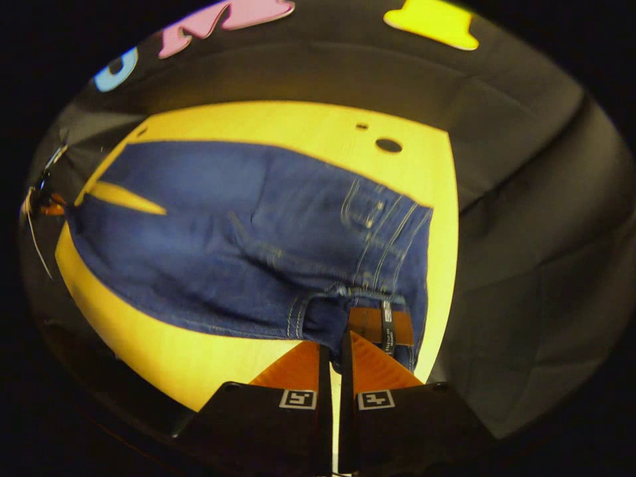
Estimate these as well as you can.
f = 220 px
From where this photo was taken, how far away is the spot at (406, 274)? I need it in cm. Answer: 23.9 centimetres.
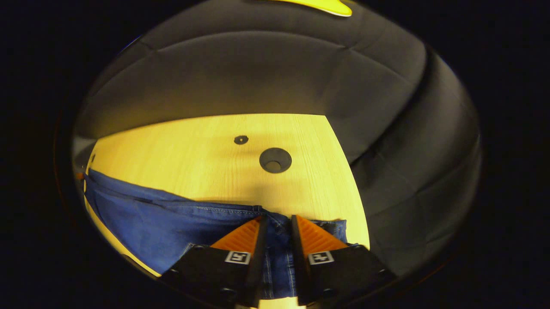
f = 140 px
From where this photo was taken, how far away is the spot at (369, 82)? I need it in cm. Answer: 19.4 centimetres.
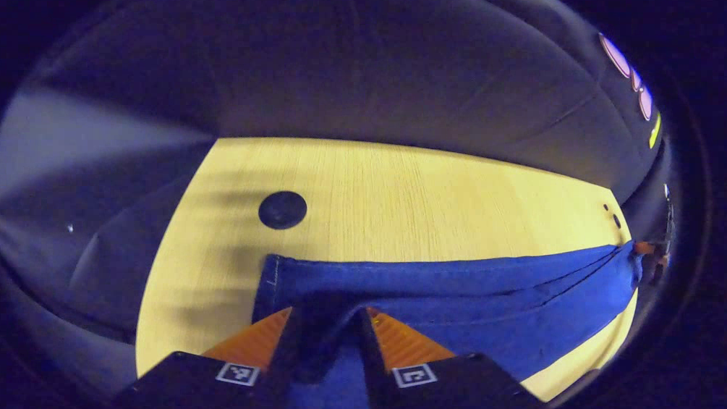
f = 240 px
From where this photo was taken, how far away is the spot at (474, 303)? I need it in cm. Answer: 16.7 centimetres.
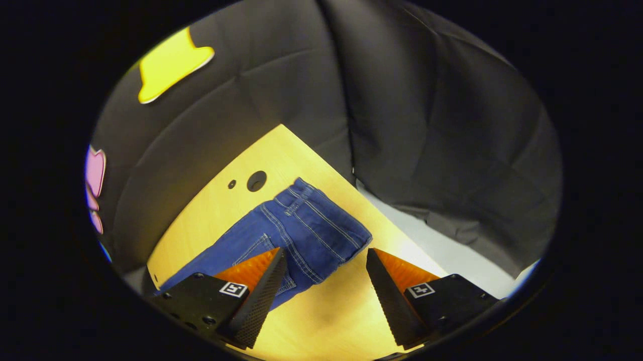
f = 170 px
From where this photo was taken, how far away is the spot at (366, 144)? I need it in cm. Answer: 56.5 centimetres.
